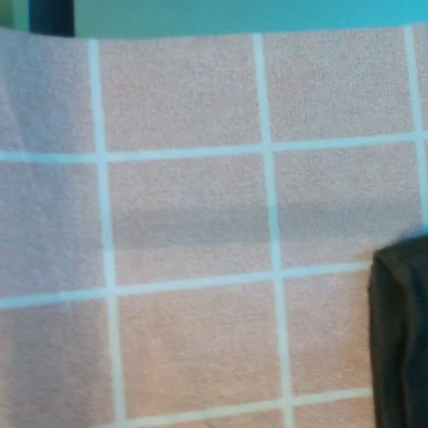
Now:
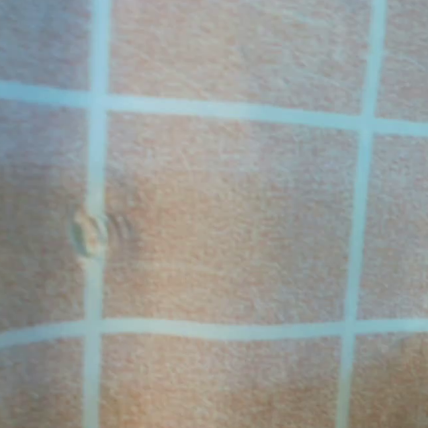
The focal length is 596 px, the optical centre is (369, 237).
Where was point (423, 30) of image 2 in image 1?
out of view
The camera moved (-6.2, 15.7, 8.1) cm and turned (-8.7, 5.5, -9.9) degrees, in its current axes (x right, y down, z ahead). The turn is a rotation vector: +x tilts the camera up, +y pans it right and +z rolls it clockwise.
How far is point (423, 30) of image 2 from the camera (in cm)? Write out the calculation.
Same point in image 1: out of view, so can't triangulate
Depth by eye: about 11.5 cm
